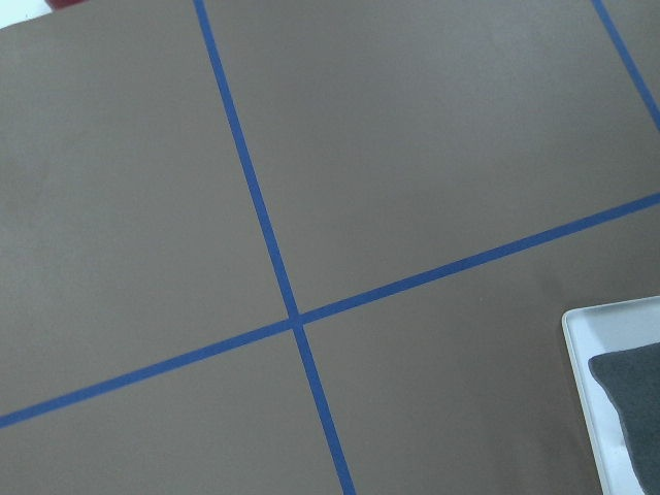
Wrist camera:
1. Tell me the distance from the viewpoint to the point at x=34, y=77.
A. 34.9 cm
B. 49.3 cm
B.
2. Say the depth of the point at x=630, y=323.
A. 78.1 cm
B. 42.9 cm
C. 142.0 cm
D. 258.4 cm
B.
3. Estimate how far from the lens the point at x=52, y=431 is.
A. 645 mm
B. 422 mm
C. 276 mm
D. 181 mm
B.
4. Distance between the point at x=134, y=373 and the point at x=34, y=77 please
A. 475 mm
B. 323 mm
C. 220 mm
B.
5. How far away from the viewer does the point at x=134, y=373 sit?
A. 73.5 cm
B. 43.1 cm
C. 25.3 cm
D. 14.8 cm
B.
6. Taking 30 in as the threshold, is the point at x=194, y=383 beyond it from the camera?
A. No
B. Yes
A.
